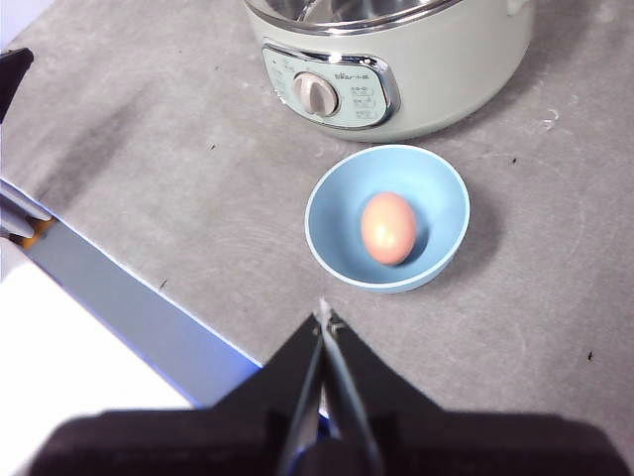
- Point (352, 232) vs point (609, 337): is the first one farther from the camera?
- Yes
- Please tell me the depth of the egg @ (388, 226) as seen from the camera.
- From the viewpoint of this photo, the egg @ (388, 226) is 33.8 cm away.
- Need depth of point (280, 139) from the camera.
- The distance from the camera to point (280, 139) is 46.4 cm.
- the depth at point (591, 133)?
- In this image, the depth of point (591, 133) is roughly 37.2 cm.
